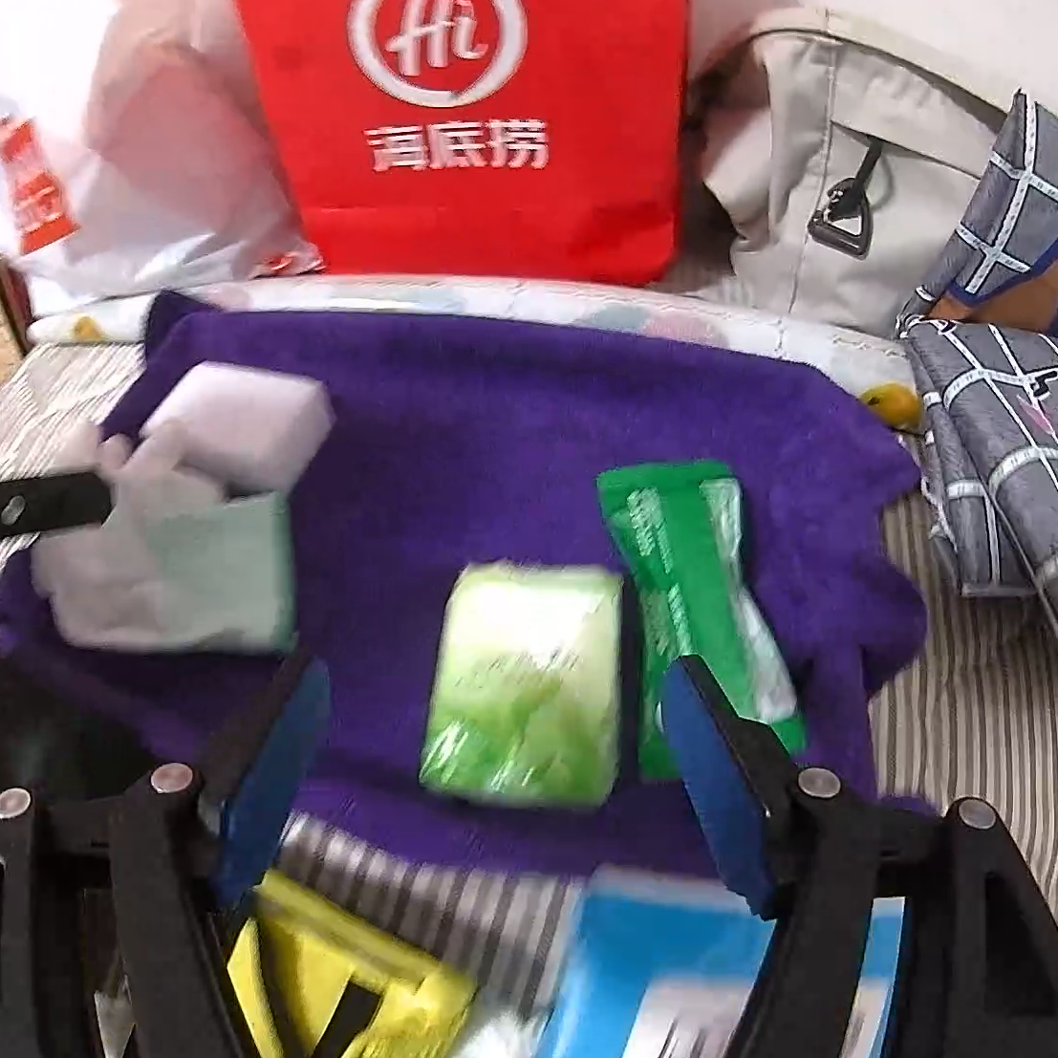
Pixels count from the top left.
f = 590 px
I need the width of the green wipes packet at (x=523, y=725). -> Approx. 0.056 m
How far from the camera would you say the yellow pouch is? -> Approx. 0.122 m
